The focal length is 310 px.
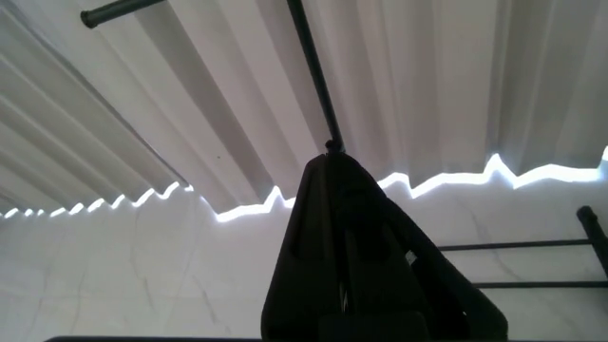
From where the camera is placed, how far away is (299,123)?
3.950ft

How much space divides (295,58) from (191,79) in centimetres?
38.9

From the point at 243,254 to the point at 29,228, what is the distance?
5.241 feet

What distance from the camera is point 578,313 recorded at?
944 millimetres

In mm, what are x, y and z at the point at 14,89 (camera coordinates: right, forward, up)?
(-1226, 1300, 353)

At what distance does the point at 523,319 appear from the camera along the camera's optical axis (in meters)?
0.977

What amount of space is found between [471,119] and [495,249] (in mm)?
485

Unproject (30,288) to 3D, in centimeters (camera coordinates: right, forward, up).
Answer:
(-149.8, 168.4, -63.9)

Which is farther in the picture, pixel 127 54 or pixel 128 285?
pixel 128 285

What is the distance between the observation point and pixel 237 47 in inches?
40.04

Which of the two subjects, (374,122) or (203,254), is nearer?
(374,122)

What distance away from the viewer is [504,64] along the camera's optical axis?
0.982m

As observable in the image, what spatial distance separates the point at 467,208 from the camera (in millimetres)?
1245

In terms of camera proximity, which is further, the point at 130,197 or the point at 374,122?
the point at 130,197

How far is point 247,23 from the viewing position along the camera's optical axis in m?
0.940

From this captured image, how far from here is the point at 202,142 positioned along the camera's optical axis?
4.426ft

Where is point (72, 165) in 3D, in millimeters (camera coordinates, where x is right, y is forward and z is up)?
(-1255, 1669, 37)

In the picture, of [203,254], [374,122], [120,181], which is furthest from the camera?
[120,181]

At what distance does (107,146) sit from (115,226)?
519mm

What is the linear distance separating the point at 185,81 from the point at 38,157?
3.712ft

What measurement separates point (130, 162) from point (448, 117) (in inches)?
61.74

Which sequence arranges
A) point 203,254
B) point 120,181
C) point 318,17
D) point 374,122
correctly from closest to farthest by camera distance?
point 318,17, point 374,122, point 203,254, point 120,181

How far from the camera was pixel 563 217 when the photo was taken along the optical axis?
1112 millimetres
